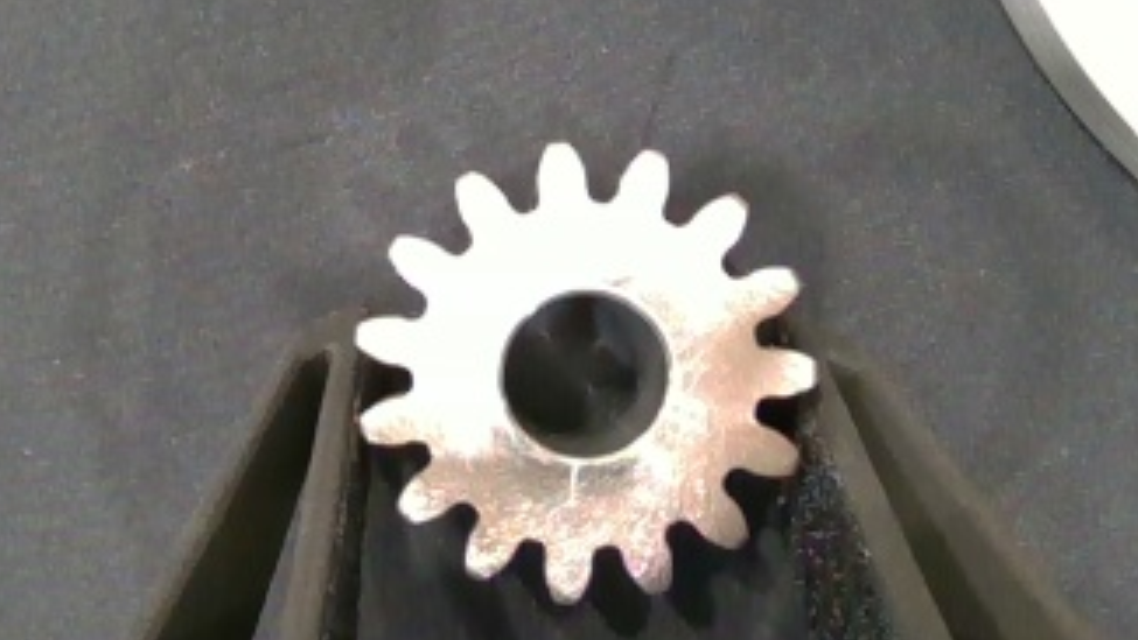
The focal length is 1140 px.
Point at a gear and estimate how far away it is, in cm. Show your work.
Location: (569, 487)
Endpoints: (416, 378), (811, 362)
Span in pixels = √((811 − 416)² + (378 − 362)²) = 395 px
Actual span ≈ 3.8 cm
Depth = focal length × actual span / span in pixels = 1140 × 3.8 / 395 = 11.0 cm
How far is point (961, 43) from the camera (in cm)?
12.5
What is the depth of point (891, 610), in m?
0.084
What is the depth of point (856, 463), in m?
0.099
